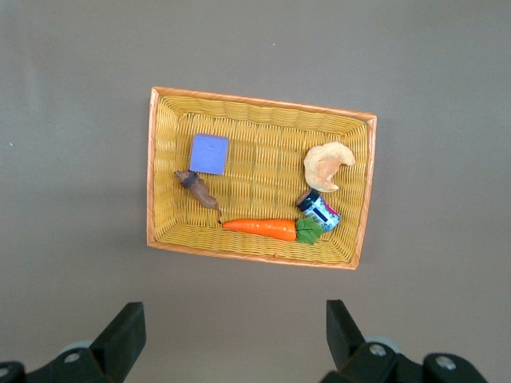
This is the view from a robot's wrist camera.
### In the real world, how wide is the cube at x=208, y=159 in m? A rough figure will do. Format: JSON
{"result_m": 0.06}

### Wider than 0.9m? I mean the yellow tray at x=270, y=133. Format: JSON
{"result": false}

### Depth of the cube at x=208, y=159 from the viewer in m? A rough figure will do. Format: JSON
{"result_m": 0.53}

